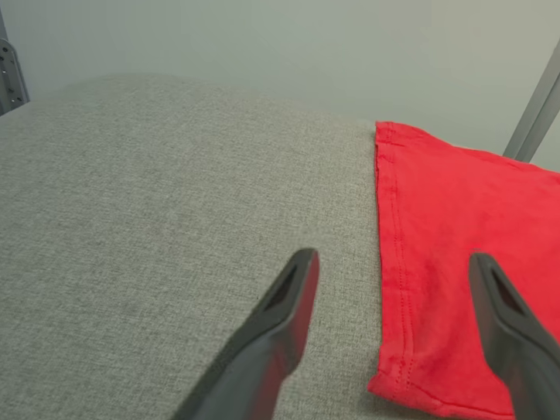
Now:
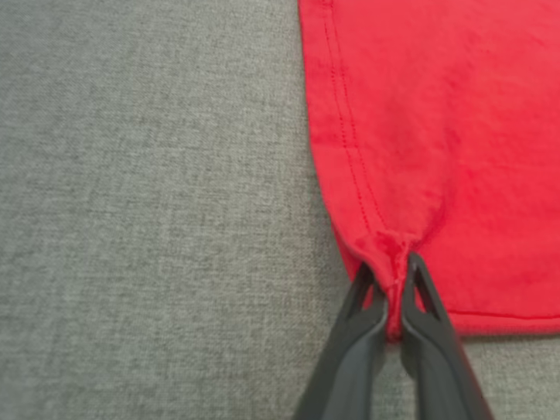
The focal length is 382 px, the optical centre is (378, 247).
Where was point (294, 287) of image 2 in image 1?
[366, 368]
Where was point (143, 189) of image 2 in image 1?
hidden
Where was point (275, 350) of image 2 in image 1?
[354, 402]
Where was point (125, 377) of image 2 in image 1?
[277, 404]
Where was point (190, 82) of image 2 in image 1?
[313, 238]
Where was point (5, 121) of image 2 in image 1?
[215, 251]
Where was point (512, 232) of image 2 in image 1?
hidden
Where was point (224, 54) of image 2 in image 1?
[332, 221]
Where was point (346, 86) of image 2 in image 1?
[402, 247]
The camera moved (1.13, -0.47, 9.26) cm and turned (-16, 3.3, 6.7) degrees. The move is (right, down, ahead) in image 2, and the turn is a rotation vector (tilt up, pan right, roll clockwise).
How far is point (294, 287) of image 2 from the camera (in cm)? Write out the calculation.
Same point in image 1: (366, 368)
Lens distortion: small
Corrected for the turn = (366, 368) rotated by (16, -3.3, -6.7) degrees = (352, 260)
Parallax in x = 352 − 294 = 58 px
Pixels from centre = 352 − 378 = -26 px
Depth = (focal length × move right − pixels from centre × move ahead) / parallax = (382 × 1.13 − (-26) × 9.26) / 58 = (431.66 − (-240.76)) / 58 = 672.42 / 58 = 11.6 cm
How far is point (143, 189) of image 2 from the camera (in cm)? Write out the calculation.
Same point in image 1: hidden, so can't triangulate
Estimated depth ≈ 11.7 cm
